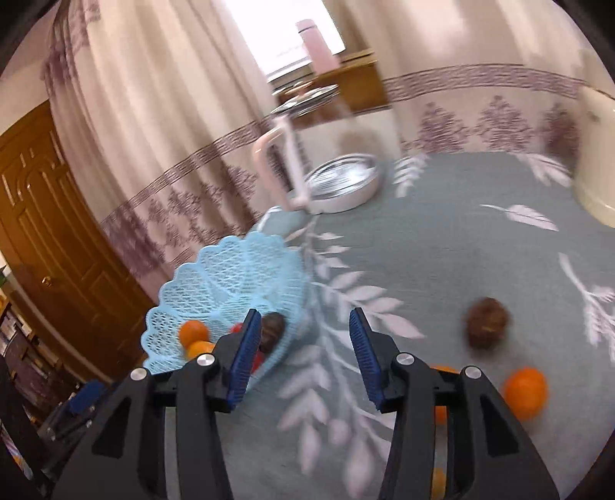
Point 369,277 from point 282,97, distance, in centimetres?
About 50.3 centimetres, straight-line.

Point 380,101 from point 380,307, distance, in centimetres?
About 45.4 centimetres, straight-line.

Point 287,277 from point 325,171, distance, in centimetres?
About 25.9 centimetres, straight-line.

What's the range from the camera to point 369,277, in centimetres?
That's 24.9 centimetres.

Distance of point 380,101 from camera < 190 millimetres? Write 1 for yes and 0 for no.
0

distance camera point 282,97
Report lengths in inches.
Estimated at 19.7 inches.

